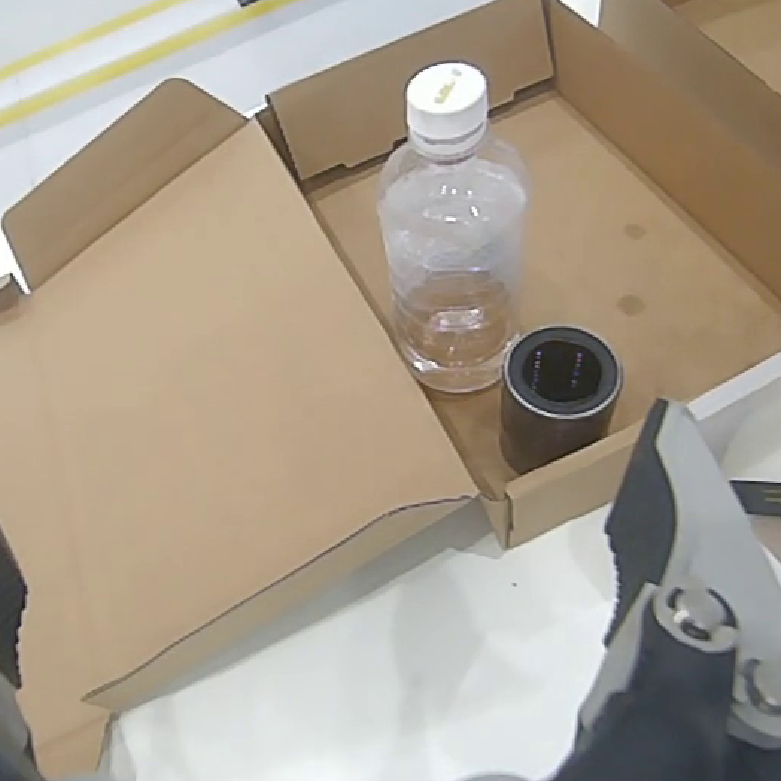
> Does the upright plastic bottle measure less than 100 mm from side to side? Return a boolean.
True
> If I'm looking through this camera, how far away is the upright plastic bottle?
306 mm
